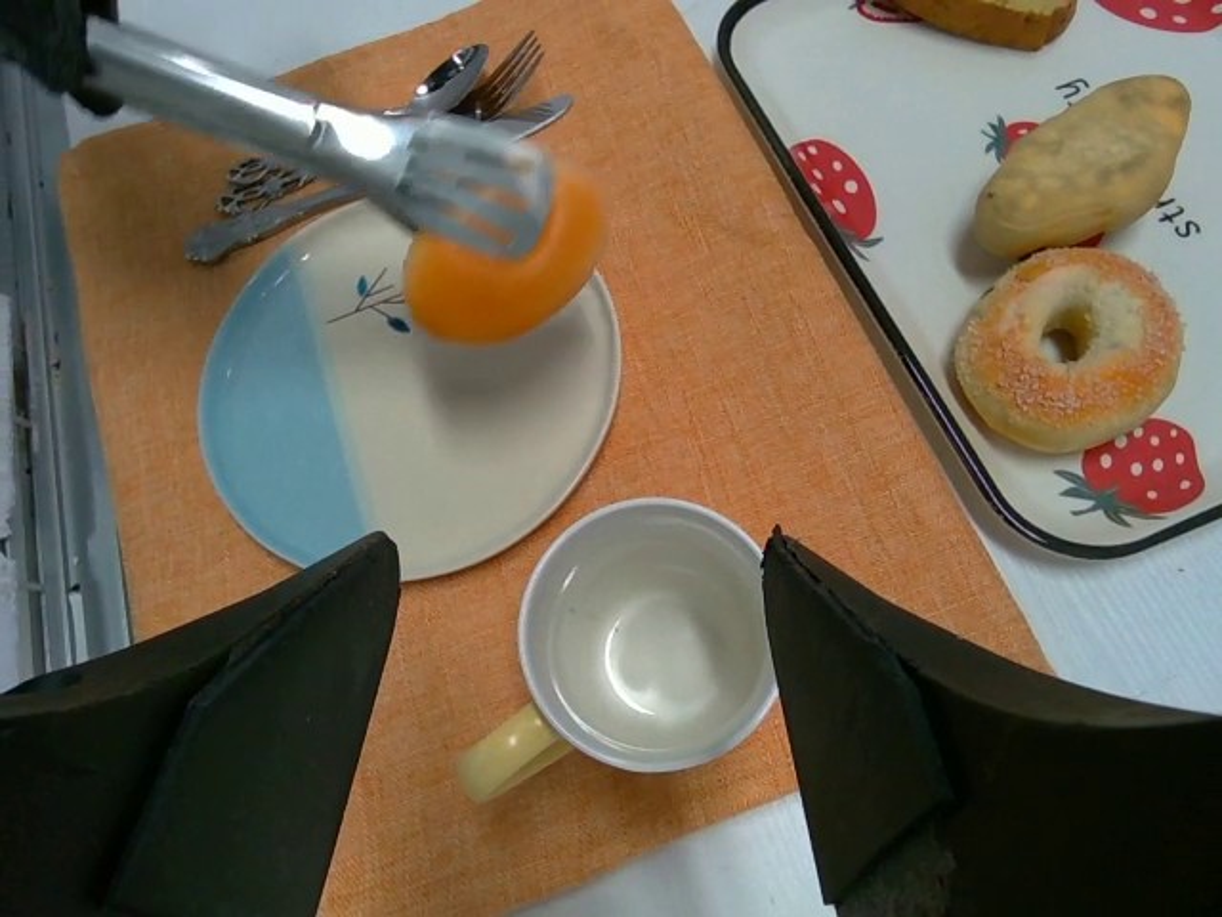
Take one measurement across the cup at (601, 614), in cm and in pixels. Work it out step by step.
True size ≈ 7.4 cm
Opposite edges: (586, 517), (627, 769)
Apparent size = √((627 − 586)² + (769 − 517)²) = 255 px
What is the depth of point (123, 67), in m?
0.259
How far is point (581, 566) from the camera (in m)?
0.247
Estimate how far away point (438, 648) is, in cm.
32.5
